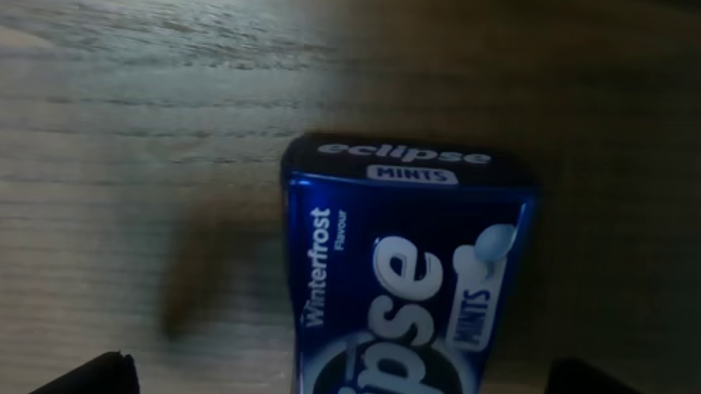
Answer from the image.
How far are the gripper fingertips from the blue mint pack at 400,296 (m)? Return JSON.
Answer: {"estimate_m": 0.032}
